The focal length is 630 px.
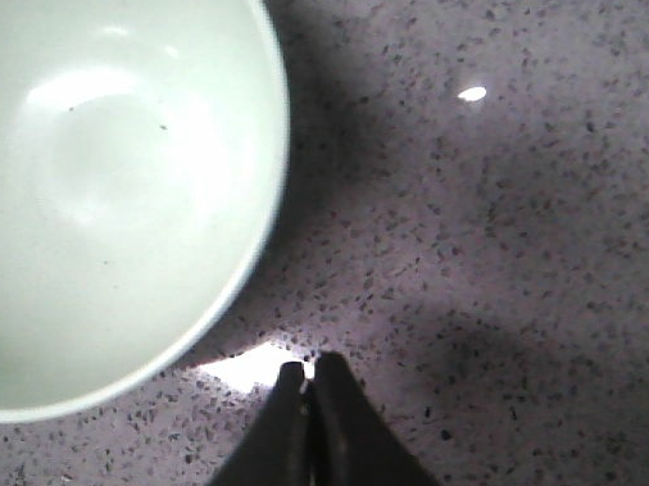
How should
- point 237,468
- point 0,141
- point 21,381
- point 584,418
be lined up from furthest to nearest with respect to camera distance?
point 0,141 > point 584,418 > point 21,381 > point 237,468

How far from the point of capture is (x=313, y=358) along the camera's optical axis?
18.8cm

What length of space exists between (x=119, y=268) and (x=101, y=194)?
0.99 inches

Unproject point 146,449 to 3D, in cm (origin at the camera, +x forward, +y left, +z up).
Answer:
(19.2, 5.4, -6.3)

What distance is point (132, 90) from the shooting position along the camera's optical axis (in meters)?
0.199

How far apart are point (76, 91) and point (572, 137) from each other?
15.3 cm

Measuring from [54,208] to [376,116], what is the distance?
10.5cm

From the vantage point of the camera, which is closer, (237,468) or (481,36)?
(237,468)

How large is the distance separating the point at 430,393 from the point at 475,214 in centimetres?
5.3

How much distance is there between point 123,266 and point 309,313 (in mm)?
59

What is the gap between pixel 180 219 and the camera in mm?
194

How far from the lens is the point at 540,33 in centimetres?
19.0

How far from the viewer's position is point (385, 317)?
0.187m

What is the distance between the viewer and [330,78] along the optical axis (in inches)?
7.73

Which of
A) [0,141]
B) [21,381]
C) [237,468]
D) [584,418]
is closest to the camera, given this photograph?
[237,468]

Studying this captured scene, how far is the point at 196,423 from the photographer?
0.625 feet

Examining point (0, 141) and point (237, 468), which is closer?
point (237, 468)

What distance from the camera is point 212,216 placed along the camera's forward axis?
190mm

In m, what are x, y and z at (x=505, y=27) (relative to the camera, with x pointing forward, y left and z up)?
(0.191, -0.054, 0.065)

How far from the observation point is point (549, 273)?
18.2 centimetres

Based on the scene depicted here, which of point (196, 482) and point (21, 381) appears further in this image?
point (196, 482)

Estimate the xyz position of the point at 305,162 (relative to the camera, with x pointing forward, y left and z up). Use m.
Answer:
(0.195, 0.006, 0.025)
